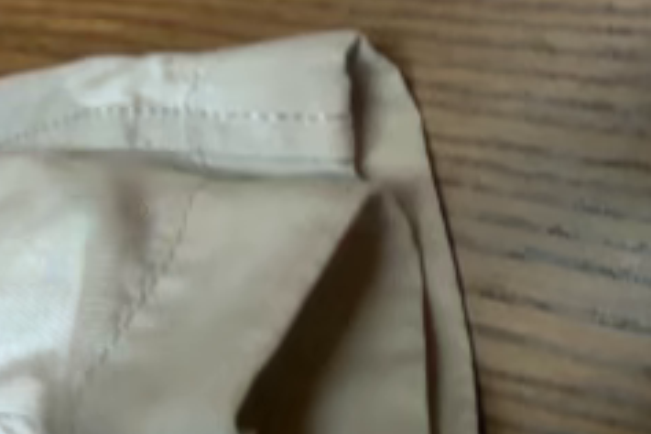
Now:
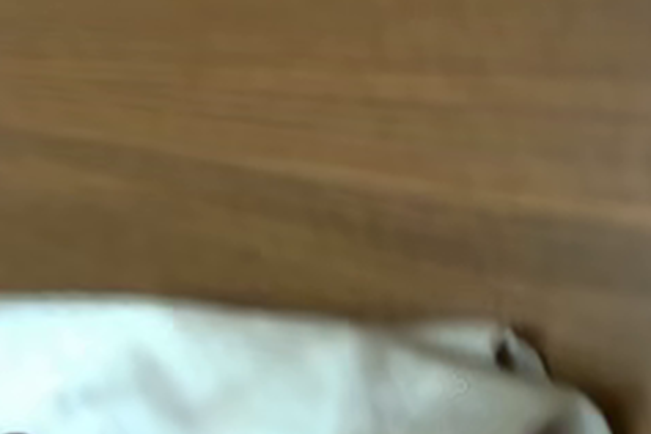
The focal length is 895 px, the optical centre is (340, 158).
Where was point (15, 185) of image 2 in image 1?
out of view
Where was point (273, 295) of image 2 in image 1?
[38, 11]
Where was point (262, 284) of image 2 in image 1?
out of view
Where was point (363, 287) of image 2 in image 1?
out of view
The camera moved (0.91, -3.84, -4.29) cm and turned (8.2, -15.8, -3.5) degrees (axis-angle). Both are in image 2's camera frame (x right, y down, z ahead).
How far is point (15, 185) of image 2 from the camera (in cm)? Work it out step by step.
In image 1: out of view, so can't triangulate
Depth ≈ 30.7 cm
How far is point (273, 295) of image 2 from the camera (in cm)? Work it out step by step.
In image 1: (38, 11)
Lens distortion: small
With the camera's turn undone = (38, 11) rotated by (-8.2, 15.8, 3.5) degrees = (303, 135)
Shift in y = 135 − 295 = -160 px
Pixels from centre = 135 − 158 = -23 px
Depth = (focal length × move down − pixels from centre × move ahead) / shift = (895 × (-3.84) − (-23) × (-4.29)) / (-160) = (-3436.8 − 98.67) / (-160) = -3535.47 / (-160) = 22.1 cm
